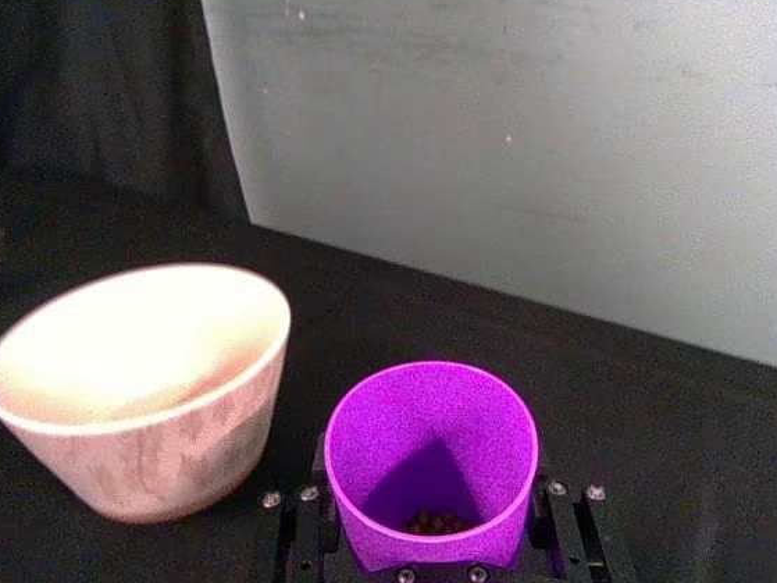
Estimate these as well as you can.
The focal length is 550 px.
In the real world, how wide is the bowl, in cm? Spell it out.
Thirteen centimetres
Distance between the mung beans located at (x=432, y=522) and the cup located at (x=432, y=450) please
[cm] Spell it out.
Two centimetres
